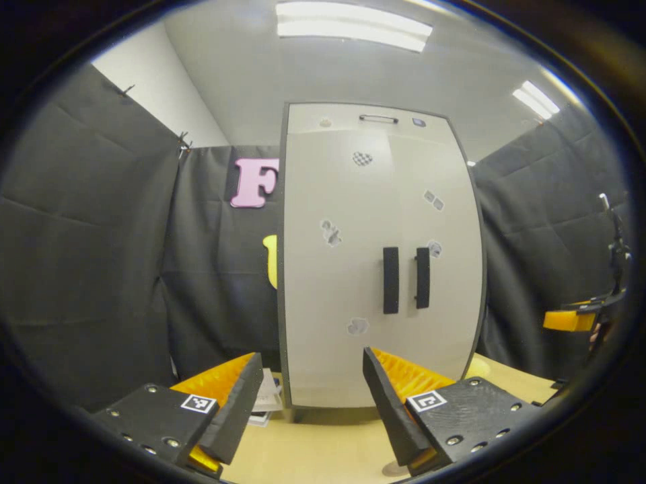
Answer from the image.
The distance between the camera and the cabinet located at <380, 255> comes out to 45.1 centimeters.
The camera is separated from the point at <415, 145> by 50.0 centimeters.
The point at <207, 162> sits 105.3 centimeters from the camera.
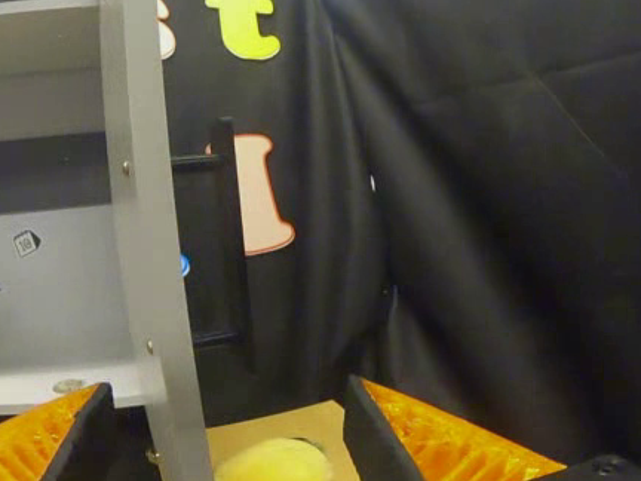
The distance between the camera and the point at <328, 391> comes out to 120.7 centimeters.
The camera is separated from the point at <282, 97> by 119.8 centimeters.
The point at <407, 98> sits 107.9 centimeters from the camera.
